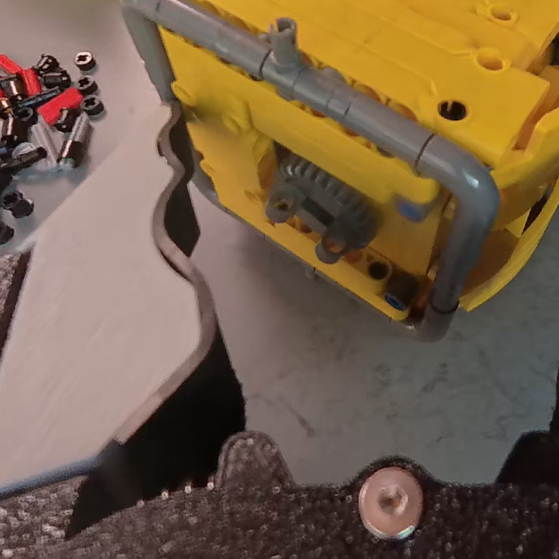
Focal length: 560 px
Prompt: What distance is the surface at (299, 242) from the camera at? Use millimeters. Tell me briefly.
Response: The distance from the camera to the surface at (299, 242) is 157 millimeters.

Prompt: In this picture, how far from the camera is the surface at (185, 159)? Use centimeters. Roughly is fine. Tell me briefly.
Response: The camera is separated from the surface at (185, 159) by 13 centimeters.

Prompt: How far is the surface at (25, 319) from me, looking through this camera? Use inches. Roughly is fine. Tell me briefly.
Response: The camera is separated from the surface at (25, 319) by 3 inches.

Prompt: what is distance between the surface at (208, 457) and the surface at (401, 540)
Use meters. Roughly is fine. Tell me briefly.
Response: The estimated distance from the surface at (401, 540) to the surface at (208, 457) is 0.04 meters.

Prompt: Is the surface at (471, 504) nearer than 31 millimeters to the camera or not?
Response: No.

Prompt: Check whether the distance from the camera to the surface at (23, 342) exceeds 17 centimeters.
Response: No.

